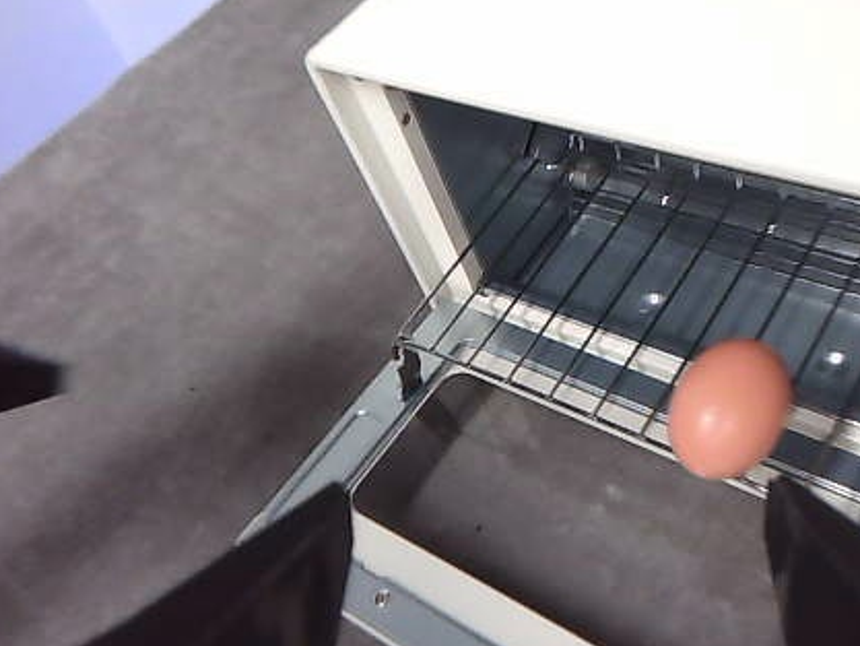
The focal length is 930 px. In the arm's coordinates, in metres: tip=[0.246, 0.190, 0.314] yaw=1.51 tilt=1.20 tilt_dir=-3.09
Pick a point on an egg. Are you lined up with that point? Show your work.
Egg: at (731, 405)
Spot straight below the gripper: below the picture
Gap right in the picture ≈ 0.018 m
Gap up in the picture ≈ 0.161 m
Picture right, in the arm's axes = (cos(yaw), sin(yaw)) = (cos(1.51), sin(1.51)) = (0.061, 0.998)
Picture up, in the arm's axes = (-sin(yaw), cos(yaw)) = (-0.998, 0.061)
Move = gap right × picture right + gap up × picture up = 0.018 × (0.061, 0.998) + 0.161 × (-0.998, 0.061) = (-0.160, 0.028) m
Goal = tip + move = (0.246, 0.190) + (-0.160, 0.028) = (0.086, 0.218) m
Distance to move = √((-0.160)² + 0.028²) = 0.162 m
Lined up (within 0.02 m)? 0.162 ≥ 0.02, so no
